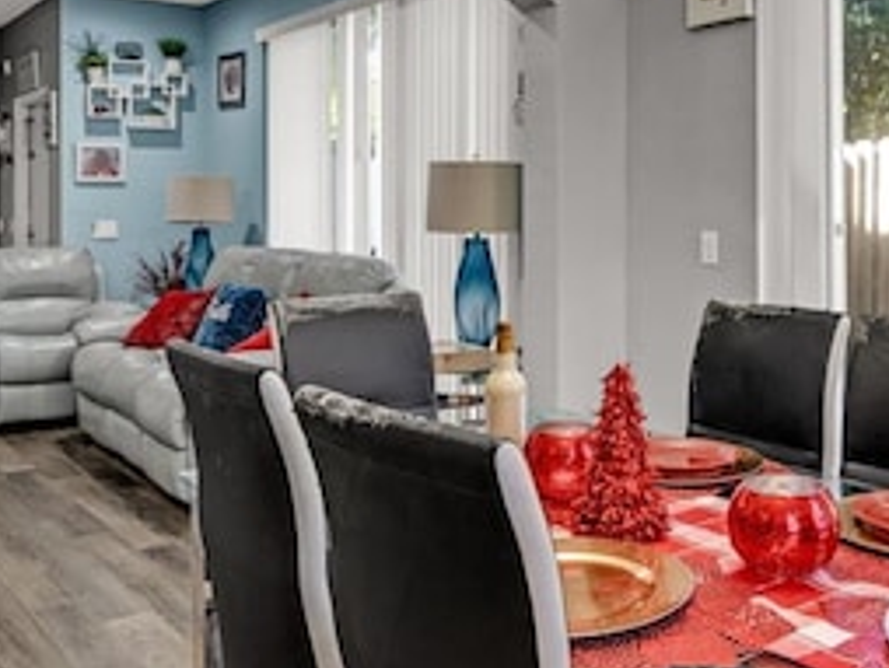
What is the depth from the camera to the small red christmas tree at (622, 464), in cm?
152.7
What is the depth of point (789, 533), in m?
1.379
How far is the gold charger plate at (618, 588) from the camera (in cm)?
132.4
